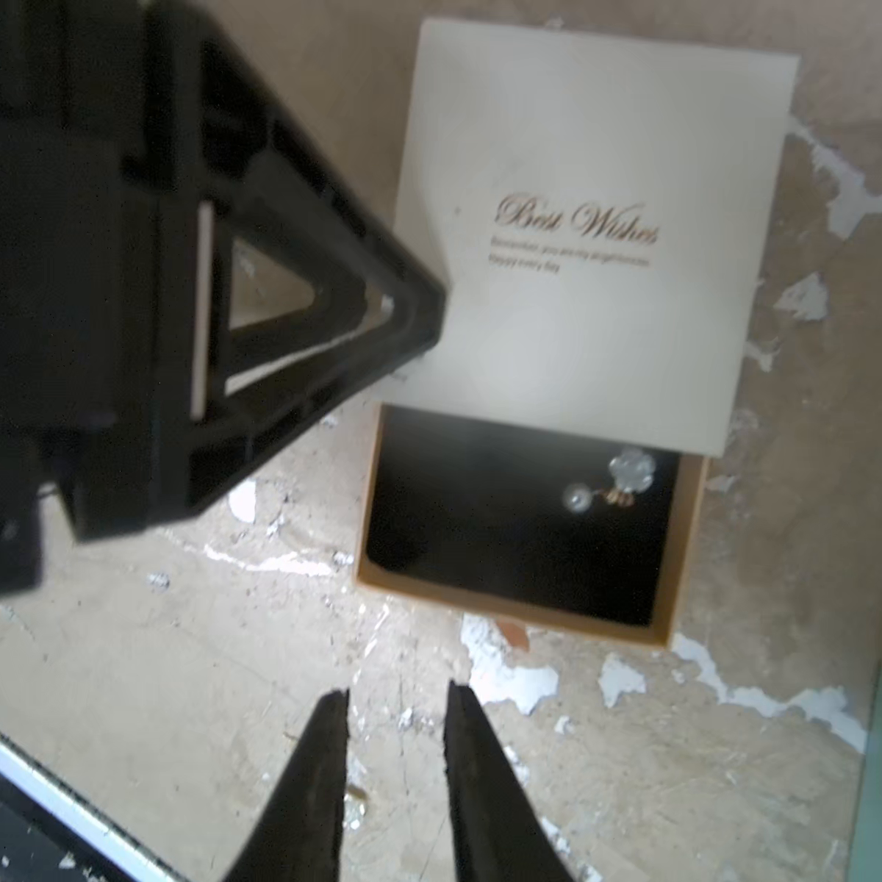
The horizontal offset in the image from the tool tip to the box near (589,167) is 4.7 centimeters right.
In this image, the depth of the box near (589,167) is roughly 12.2 centimeters.
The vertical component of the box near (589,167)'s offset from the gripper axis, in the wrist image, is 8.9 centimeters up.
